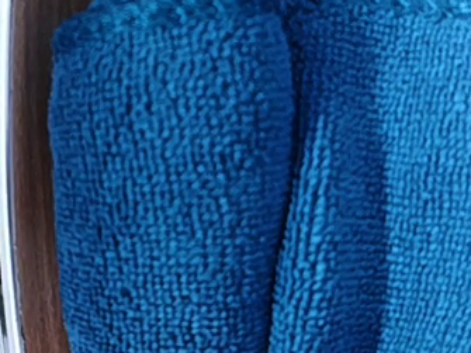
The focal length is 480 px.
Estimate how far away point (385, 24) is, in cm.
6.2
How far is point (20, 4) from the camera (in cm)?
16.2
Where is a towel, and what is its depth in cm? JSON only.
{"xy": [173, 97], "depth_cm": 5.7}
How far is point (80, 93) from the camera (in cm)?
6.1
